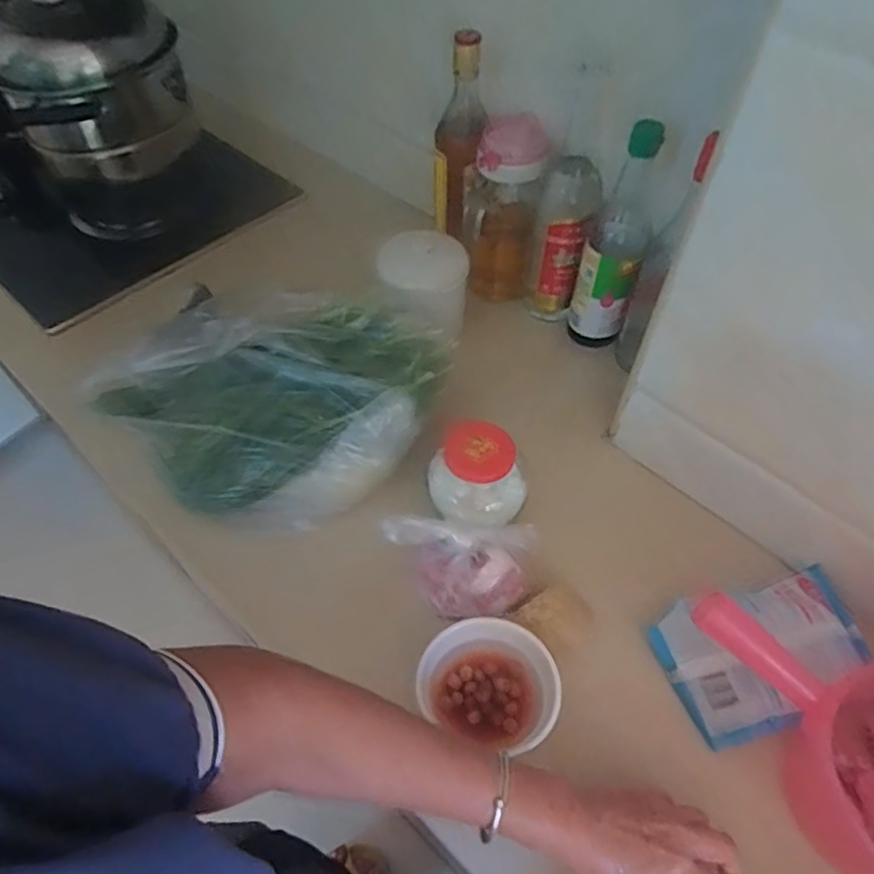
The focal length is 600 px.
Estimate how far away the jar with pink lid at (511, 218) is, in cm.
74.7
